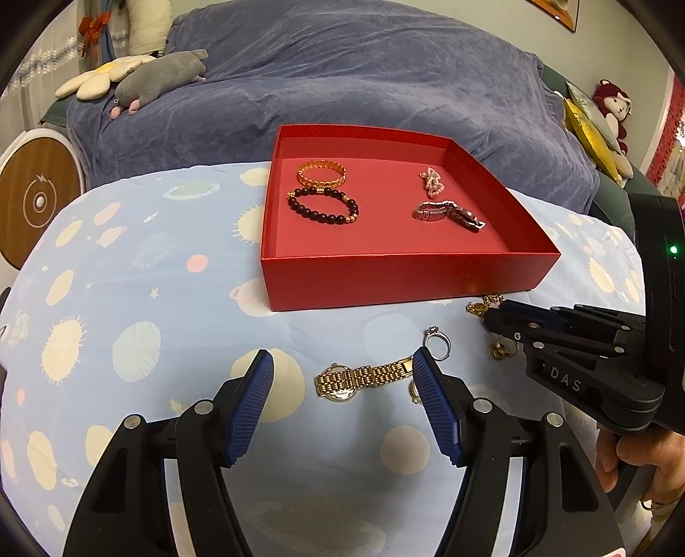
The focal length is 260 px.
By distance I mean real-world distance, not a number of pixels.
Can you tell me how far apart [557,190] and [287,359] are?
1.154m

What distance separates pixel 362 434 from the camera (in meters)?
0.133

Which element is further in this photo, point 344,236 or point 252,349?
point 344,236

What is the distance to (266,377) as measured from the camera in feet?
0.355

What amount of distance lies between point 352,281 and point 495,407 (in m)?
0.109

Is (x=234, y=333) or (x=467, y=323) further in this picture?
(x=467, y=323)

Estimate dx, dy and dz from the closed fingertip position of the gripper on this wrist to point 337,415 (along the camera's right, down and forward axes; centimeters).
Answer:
(-0.4, 3.7, 0.9)

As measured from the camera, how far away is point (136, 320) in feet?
0.512

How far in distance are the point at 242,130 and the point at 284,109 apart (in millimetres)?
140

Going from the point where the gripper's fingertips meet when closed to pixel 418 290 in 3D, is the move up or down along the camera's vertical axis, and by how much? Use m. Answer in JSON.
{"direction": "up", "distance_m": 0.034}

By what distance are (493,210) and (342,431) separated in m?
0.275

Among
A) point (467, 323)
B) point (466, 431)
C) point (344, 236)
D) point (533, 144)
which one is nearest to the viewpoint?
point (466, 431)

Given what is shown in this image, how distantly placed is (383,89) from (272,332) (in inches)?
34.32

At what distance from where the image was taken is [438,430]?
3.08 inches

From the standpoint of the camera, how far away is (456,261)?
6.32 inches

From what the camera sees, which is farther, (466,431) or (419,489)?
(419,489)

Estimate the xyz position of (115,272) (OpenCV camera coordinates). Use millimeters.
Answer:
(-213, -15, 179)

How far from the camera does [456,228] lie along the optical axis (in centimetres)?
25.7

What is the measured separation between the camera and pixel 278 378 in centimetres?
14.9

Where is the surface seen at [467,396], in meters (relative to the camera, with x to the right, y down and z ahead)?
(0.043, 0.038, 0.081)

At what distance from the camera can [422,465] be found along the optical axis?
0.122 metres

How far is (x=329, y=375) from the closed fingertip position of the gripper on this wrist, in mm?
27

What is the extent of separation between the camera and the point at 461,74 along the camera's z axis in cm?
81.5

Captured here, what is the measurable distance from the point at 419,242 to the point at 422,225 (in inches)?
1.10

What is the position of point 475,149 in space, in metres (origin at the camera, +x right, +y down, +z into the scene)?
(0.421, -0.446, 0.694)

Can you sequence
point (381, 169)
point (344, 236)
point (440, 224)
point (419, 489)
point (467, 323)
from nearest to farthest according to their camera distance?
1. point (419, 489)
2. point (467, 323)
3. point (344, 236)
4. point (440, 224)
5. point (381, 169)

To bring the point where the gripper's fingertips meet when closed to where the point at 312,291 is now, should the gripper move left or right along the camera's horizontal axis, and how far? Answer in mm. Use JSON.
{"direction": "left", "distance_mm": 19}
